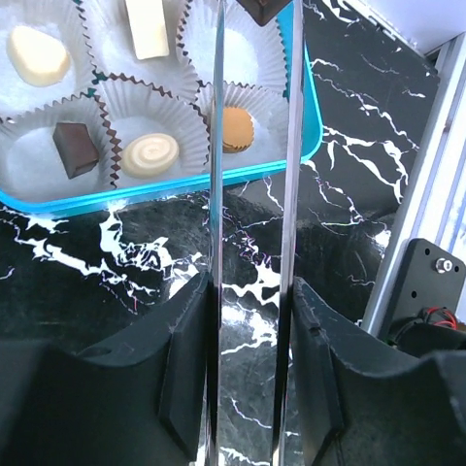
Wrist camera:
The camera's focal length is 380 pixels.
Camera directions only: what left/right, up/down and forward/back move takes the cream-white chocolate at (151, 154) to the teal box at (63, 208)?
[a] left 29 mm; down 37 mm; back 52 mm [b] right 29 mm; down 37 mm; back 52 mm [c] right 29 mm; up 37 mm; back 52 mm [d] left 29 mm; up 37 mm; back 52 mm
=> a
which direction does the dark chocolate at (78, 152) need to be dragged to reach the cream-white chocolate at (151, 154), right or left?
[a] left [b] right
=> b
Does a forward move of 120 mm leave the gripper's fingertips short of the dark chocolate at (78, 152)?
[a] No [b] Yes
=> a
